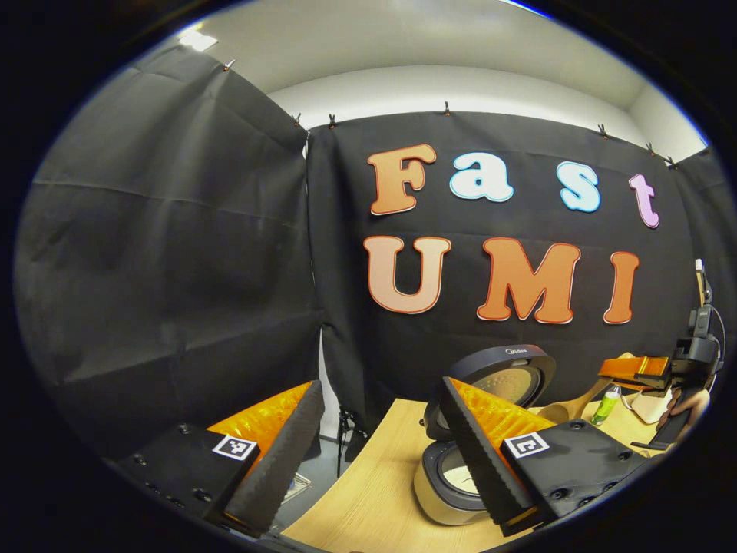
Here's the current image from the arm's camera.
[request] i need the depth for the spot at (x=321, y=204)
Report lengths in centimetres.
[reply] Approximately 99.8 cm
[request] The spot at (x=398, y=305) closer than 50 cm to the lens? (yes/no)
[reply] No
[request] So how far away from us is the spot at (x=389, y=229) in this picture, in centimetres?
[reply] Approximately 90.2 cm
